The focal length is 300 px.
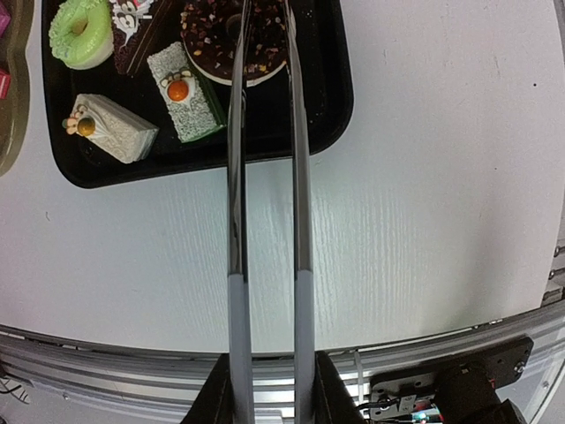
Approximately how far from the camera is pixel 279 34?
0.144 metres

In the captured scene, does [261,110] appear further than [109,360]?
No

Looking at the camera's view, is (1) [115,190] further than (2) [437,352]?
No

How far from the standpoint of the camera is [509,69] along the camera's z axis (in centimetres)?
18.2

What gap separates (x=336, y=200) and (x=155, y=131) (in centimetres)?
14.8

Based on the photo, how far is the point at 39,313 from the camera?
0.296 m

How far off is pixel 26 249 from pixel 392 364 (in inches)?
16.58

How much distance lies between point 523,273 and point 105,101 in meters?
0.412

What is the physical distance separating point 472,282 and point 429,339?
0.073m

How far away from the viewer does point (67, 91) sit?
207 mm

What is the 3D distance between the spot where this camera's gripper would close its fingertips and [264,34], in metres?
0.156

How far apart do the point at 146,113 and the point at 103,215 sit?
0.336ft

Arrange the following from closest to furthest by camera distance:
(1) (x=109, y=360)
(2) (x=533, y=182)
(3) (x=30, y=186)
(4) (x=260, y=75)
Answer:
(4) (x=260, y=75), (2) (x=533, y=182), (3) (x=30, y=186), (1) (x=109, y=360)

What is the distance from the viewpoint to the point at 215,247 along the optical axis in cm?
24.6

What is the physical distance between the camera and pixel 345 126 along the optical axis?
187 millimetres

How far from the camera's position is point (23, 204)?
25.1 cm

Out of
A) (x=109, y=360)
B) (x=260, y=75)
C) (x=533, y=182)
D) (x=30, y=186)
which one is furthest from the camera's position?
(x=109, y=360)

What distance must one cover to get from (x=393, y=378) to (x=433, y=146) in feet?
0.751

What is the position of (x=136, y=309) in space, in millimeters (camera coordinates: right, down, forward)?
(-141, 98, 274)

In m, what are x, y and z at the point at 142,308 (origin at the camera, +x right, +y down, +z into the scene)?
(-0.133, 0.096, 0.272)

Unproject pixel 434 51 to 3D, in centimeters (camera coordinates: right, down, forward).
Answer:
(12.0, -12.2, 18.7)

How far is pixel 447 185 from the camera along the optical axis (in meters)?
0.217

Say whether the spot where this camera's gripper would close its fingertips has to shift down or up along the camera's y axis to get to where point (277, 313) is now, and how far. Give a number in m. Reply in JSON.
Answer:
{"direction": "down", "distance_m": 0.037}

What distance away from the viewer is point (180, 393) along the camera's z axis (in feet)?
0.954

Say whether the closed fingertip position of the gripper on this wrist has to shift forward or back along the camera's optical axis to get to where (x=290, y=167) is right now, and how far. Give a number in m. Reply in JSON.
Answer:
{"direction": "forward", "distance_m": 0.129}

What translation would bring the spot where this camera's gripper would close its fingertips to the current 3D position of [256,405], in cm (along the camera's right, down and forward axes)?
(-2.1, 15.9, 19.2)

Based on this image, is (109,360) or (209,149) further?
(109,360)
